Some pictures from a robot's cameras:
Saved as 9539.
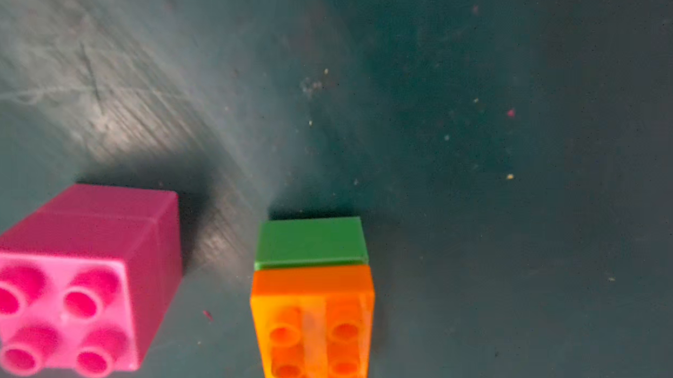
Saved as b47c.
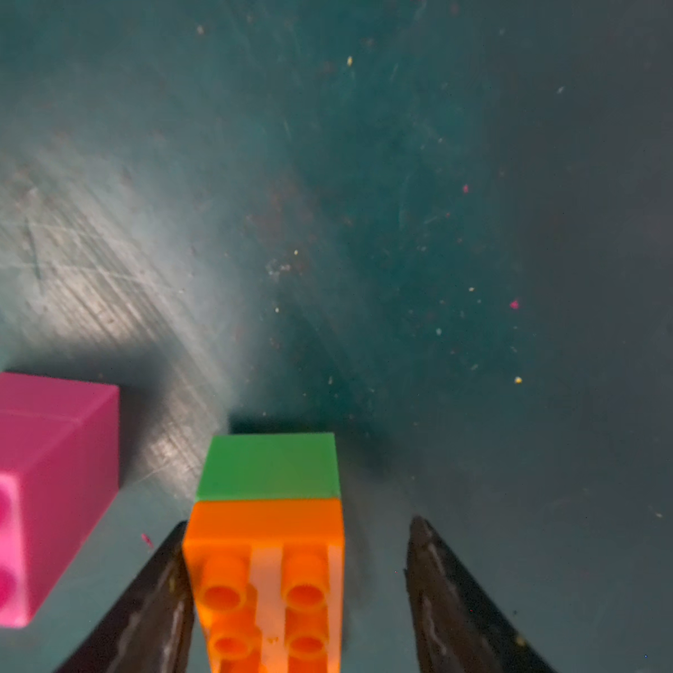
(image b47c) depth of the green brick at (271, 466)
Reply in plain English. 8.9 cm from the camera.
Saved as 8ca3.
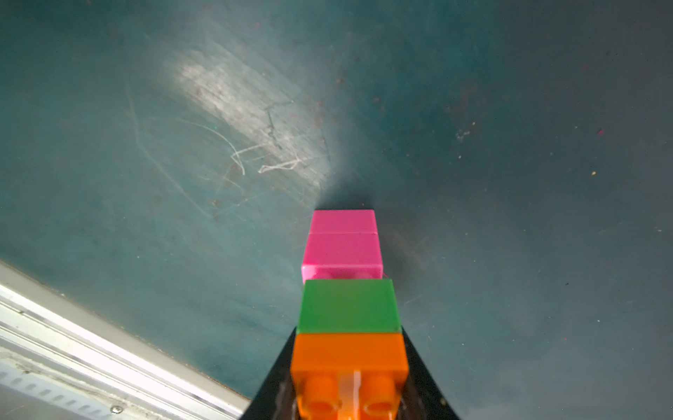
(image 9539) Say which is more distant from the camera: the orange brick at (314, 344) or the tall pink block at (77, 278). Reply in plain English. The farther one is the orange brick.
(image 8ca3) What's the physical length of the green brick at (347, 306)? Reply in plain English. Looks like 3.3 cm.
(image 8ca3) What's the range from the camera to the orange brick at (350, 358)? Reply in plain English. 6.8 cm.
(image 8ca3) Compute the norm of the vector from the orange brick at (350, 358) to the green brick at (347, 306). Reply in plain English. approx 1.5 cm
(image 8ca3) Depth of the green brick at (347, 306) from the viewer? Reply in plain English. The depth is 8.0 cm.
